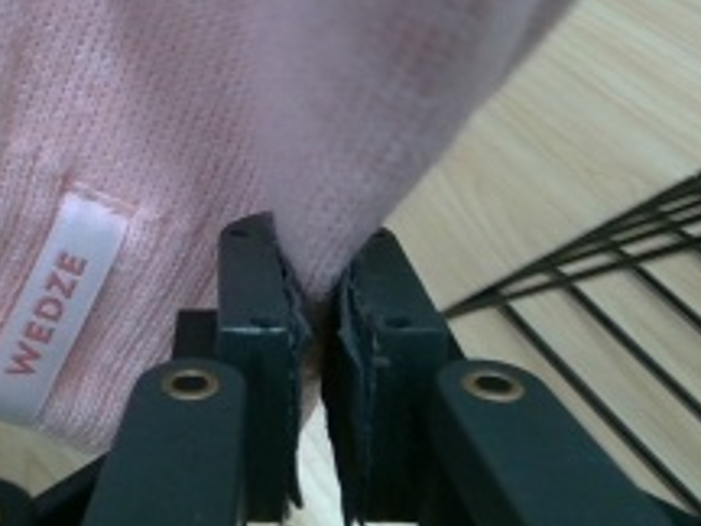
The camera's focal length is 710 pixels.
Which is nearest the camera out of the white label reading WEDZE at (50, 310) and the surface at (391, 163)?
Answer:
The surface at (391, 163).
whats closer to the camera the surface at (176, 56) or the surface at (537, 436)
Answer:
The surface at (537, 436).
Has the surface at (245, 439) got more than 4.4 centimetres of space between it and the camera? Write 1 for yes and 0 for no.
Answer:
1
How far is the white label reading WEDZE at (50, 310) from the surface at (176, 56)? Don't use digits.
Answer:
Five centimetres.
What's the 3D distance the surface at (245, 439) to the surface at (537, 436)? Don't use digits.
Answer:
Three centimetres.
